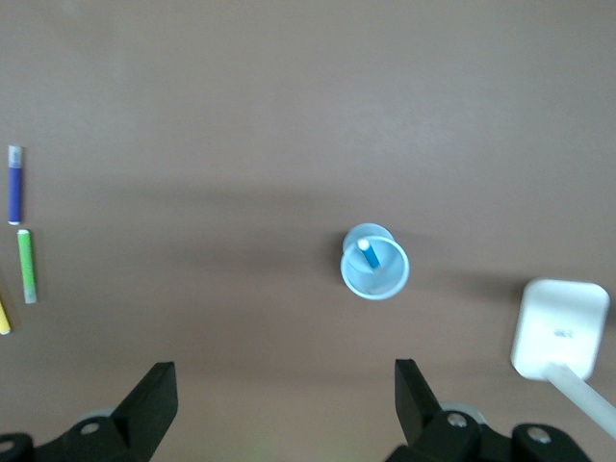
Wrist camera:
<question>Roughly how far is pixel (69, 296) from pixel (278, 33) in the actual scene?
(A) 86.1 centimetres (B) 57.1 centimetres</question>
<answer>(B) 57.1 centimetres</answer>
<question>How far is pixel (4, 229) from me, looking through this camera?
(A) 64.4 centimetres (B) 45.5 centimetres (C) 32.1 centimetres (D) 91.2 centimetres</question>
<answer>(A) 64.4 centimetres</answer>
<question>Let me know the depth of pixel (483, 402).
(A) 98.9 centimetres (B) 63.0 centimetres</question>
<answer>(B) 63.0 centimetres</answer>
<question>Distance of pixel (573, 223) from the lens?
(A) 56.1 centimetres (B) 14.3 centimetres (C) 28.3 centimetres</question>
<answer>(A) 56.1 centimetres</answer>
